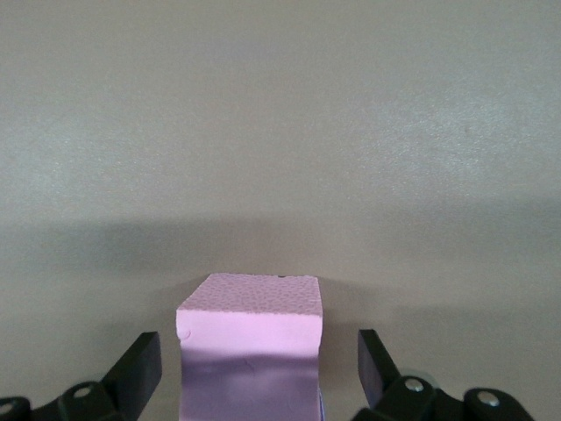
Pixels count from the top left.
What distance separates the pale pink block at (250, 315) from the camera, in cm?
12.4
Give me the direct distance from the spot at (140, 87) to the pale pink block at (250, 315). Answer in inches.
5.5
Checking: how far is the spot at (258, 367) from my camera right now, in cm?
12.5
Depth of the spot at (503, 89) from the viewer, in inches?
6.9
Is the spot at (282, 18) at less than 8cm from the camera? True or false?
false
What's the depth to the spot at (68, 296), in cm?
19.3
